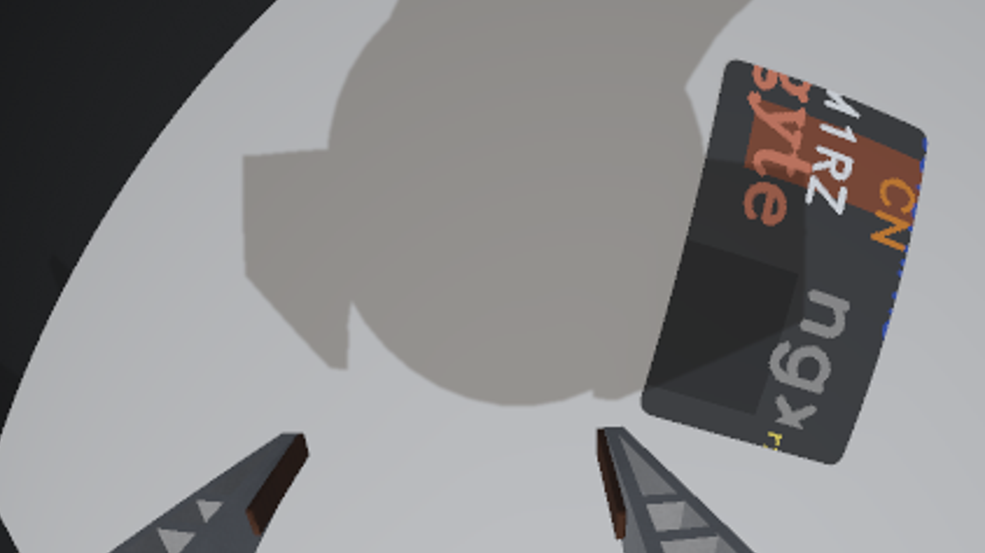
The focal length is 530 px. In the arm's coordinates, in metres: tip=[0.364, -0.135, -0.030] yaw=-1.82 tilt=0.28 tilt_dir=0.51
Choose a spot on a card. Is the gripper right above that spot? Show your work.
Card: pixel (787, 267)
Going straight down, the gripper lands at: (475, 414)
Gap right in the picture ≈ 0.075 m
Gap up in the picture ≈ 0.035 m
Picture right, in the arm's axes = (cos(yaw), sin(yaw)) = (cos(-1.82), sin(-1.82)) = (-0.247, -0.969)
Picture up, in the arm's axes = (-sin(yaw), cos(yaw)) = (0.969, -0.247)
Move = gap right × picture right + gap up × picture up = 0.075 × (-0.247, -0.969) + 0.035 × (0.969, -0.247) = (0.015, -0.081) m
Target = tip + move = (0.364, -0.135) + (0.015, -0.081) = (0.379, -0.216) m
Distance to move = √(0.015² + (-0.081)²) = 0.082 m
Lined up (within 0.02 m)? 0.082 ≥ 0.02, so no
